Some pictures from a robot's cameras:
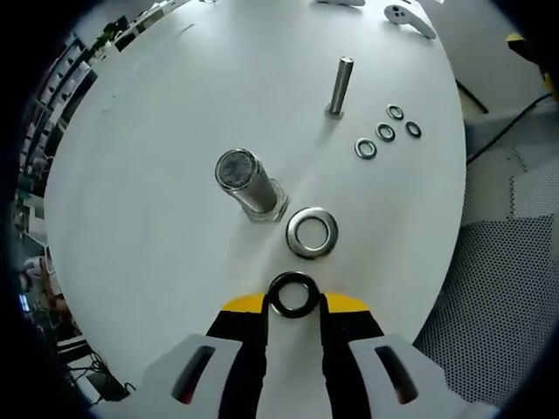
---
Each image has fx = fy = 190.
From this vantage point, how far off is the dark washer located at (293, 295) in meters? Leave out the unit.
0.126
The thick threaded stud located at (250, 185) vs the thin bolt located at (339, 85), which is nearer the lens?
thick threaded stud
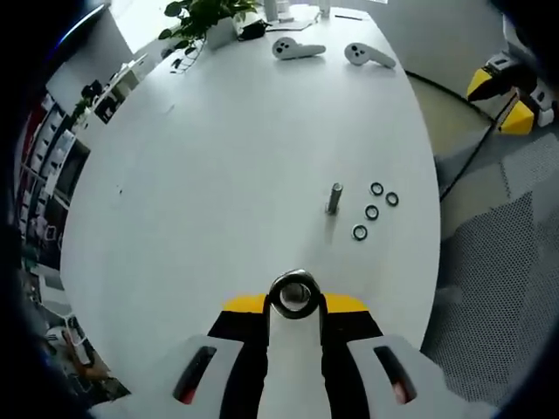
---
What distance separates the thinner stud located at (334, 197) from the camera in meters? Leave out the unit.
0.178
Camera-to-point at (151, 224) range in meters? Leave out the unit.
0.245
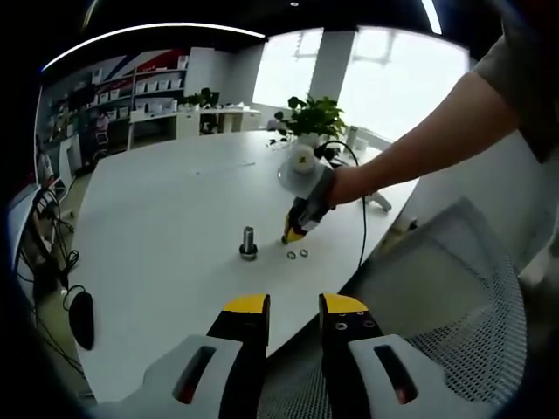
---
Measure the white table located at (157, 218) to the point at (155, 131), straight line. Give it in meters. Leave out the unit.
5.219
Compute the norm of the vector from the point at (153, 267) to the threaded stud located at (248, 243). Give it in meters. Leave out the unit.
0.203
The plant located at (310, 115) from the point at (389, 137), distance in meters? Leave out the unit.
1.901
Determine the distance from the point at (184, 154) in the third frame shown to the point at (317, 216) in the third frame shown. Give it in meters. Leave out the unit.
0.768
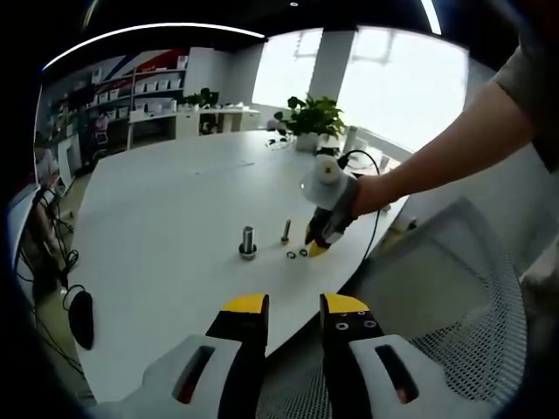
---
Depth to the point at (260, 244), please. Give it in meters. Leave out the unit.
0.390
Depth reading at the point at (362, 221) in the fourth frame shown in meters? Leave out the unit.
0.545
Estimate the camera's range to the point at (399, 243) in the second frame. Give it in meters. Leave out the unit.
0.197
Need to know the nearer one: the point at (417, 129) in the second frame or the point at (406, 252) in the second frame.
point at (406, 252) in the second frame
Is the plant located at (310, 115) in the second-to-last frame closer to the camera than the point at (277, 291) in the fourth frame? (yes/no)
no
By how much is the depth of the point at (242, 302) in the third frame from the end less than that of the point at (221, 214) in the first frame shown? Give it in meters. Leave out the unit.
0.046
